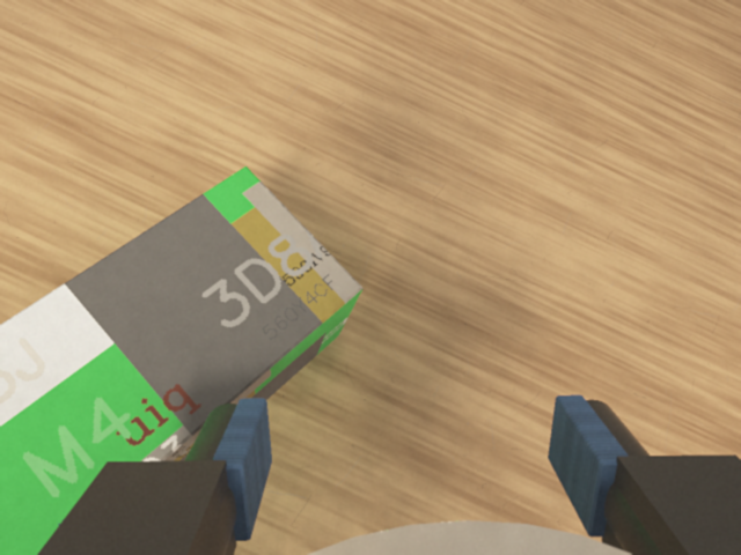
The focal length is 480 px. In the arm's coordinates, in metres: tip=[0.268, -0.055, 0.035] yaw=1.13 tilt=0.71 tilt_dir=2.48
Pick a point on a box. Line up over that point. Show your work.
Box: pixel (158, 347)
Spot straight below the gripper: (357, 441)
Offset right in the image ≈ -0.067 m
Offset up in the image ≈ 0.023 m
Image right, in the arm's axes = (cos(yaw), sin(yaw)) = (cos(1.13), sin(1.13)) = (0.427, 0.904)
Image up, in the arm's axes = (-sin(yaw), cos(yaw)) = (-0.904, 0.427)
Move = offset right × image right + offset up × image up = -0.067 × (0.427, 0.904) + 0.023 × (-0.904, 0.427) = (-0.049, -0.051) m
Target = tip + move = (0.268, -0.055) + (-0.049, -0.051) = (0.219, -0.106) m
Distance to move = √((-0.049)² + (-0.051)²) = 0.071 m
Lined up before the move (within 0.02 m)? 0.071 ≥ 0.02, so no
